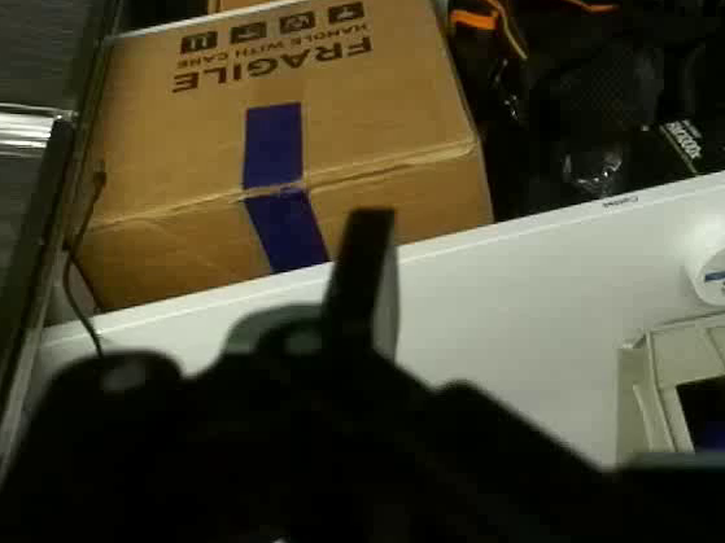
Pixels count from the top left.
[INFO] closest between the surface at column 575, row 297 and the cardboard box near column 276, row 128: The surface at column 575, row 297.
